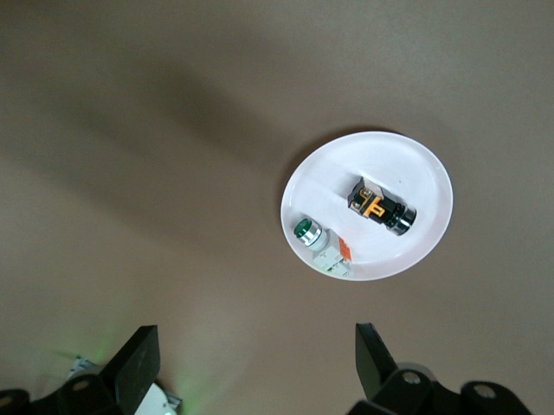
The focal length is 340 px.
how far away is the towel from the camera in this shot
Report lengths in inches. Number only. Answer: Not in the image
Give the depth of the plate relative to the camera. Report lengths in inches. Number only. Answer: 14
